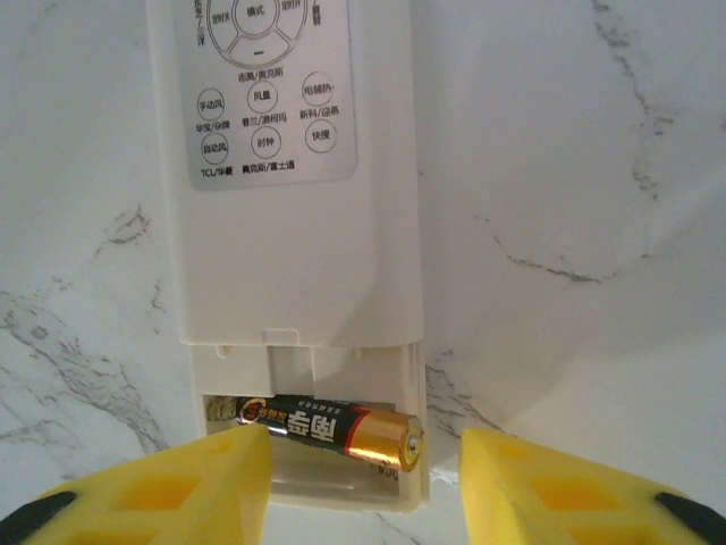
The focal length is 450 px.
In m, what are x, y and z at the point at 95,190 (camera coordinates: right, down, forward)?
(-0.071, -0.023, 0.118)

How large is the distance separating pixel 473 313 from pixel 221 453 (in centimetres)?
5.8

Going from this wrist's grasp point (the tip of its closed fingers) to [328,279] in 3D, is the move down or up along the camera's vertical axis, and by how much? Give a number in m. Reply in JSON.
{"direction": "up", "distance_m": 0.035}

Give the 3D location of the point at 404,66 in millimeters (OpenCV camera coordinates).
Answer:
(8, -39, 83)

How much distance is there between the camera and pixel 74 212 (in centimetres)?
12.0

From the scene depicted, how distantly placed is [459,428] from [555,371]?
0.025 meters

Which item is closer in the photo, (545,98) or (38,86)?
(545,98)

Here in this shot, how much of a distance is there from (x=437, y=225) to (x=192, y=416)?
8.2 centimetres

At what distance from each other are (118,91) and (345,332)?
0.086m

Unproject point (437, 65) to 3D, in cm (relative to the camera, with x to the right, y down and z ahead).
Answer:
(1.6, -4.5, 9.4)

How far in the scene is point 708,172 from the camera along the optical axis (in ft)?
0.279

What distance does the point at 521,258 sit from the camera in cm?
9.5

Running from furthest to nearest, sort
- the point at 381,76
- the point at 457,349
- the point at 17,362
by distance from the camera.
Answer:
the point at 17,362 → the point at 457,349 → the point at 381,76

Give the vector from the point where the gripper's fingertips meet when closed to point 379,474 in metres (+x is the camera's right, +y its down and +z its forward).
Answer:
(0.003, 0.008, 0.007)

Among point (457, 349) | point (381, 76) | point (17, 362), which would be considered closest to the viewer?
point (381, 76)

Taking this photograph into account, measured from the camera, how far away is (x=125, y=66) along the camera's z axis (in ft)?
0.365

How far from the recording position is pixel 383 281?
8.4 cm

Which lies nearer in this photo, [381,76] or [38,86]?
[381,76]

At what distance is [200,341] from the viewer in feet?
0.318

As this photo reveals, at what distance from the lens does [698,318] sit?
0.088 metres

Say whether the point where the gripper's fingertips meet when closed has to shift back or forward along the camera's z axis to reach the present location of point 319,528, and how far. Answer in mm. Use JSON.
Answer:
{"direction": "forward", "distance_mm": 22}

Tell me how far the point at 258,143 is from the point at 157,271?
5.1 cm

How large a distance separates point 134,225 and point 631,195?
117mm

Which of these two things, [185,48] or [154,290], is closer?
[185,48]

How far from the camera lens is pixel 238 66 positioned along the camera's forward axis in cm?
8.5

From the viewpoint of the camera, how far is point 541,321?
0.095 m

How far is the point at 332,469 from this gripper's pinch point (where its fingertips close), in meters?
0.015
